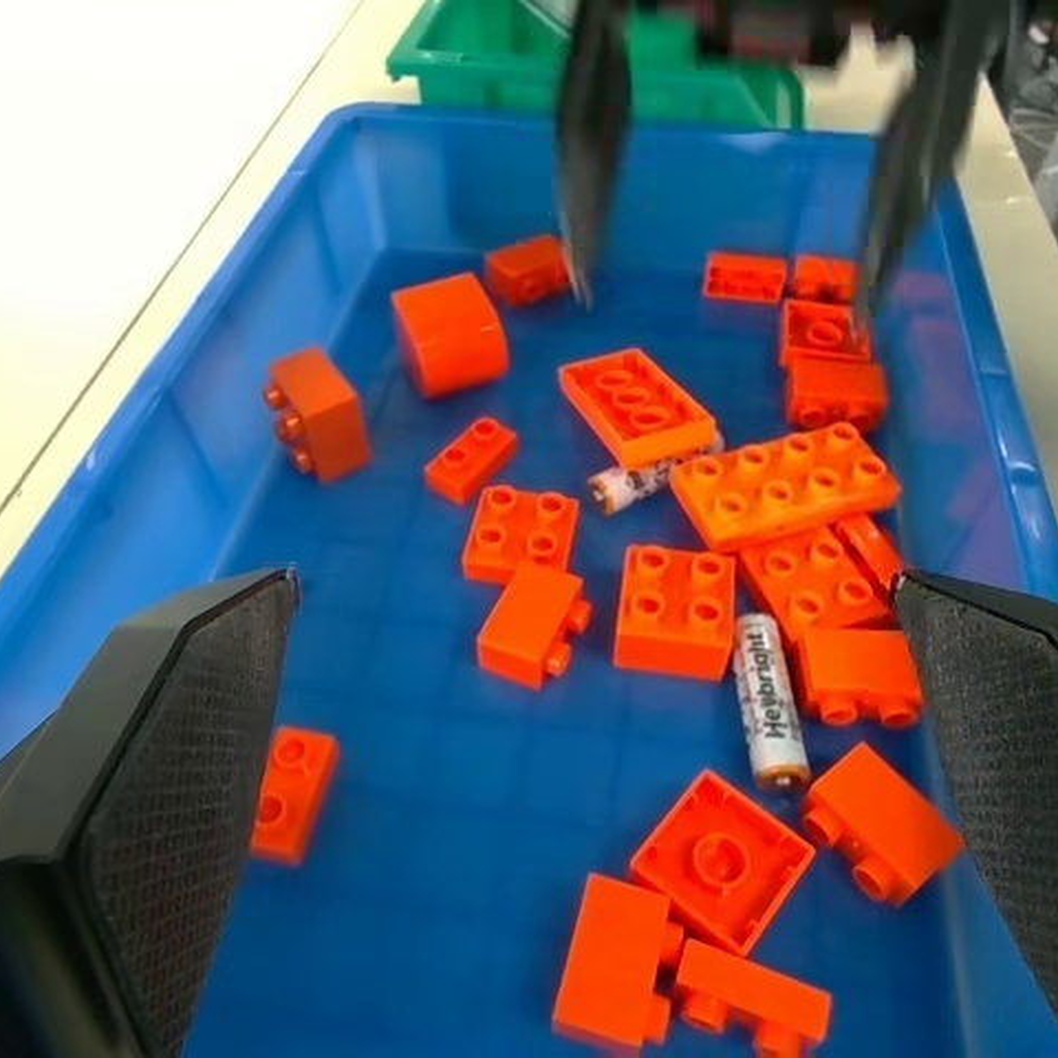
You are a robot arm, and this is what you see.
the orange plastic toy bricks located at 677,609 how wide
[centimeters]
It measures about 2.9 centimetres.

